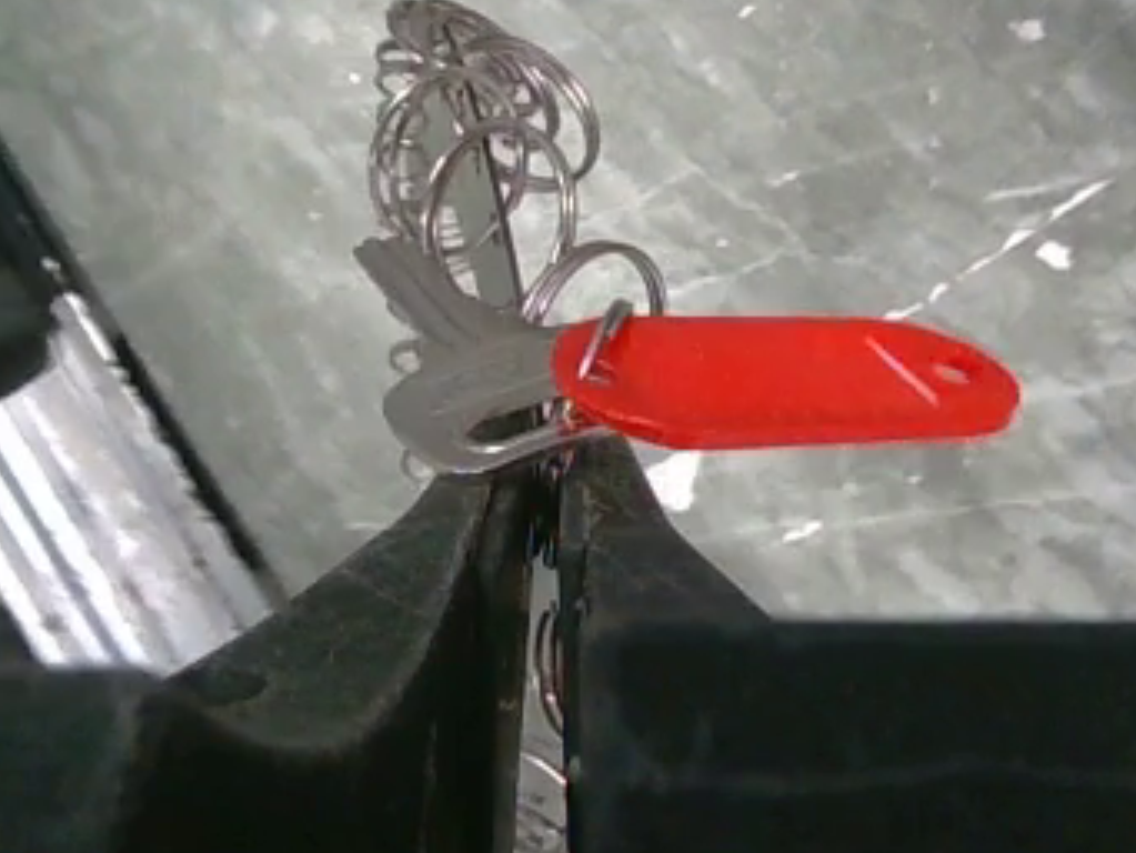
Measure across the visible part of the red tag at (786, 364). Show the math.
True span ≈ 1.2 cm
Opposite edges: (786, 318), (786, 444)
Apparent span = 444 - 318 = 126 px
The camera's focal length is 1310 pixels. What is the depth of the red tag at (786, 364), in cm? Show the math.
Depth = focal length * true span / apparent span = 1310 * 1.2 / 126 = 12.5 cm
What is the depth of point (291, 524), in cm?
42.1
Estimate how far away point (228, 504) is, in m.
0.428
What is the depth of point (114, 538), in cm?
44.1
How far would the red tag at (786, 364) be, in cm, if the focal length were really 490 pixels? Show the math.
Depth = focal length * true span / apparent span = 490 * 1.2 / 126 = 4.7 cm
